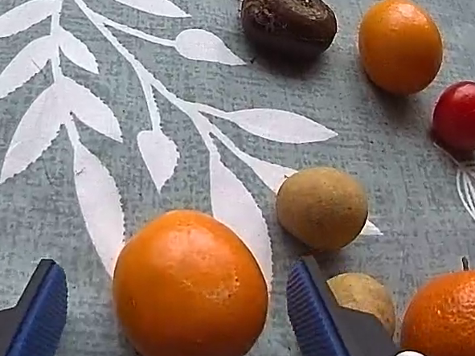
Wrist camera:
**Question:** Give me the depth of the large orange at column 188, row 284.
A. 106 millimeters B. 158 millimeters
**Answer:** A. 106 millimeters

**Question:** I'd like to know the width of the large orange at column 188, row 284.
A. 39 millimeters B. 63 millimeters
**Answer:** A. 39 millimeters

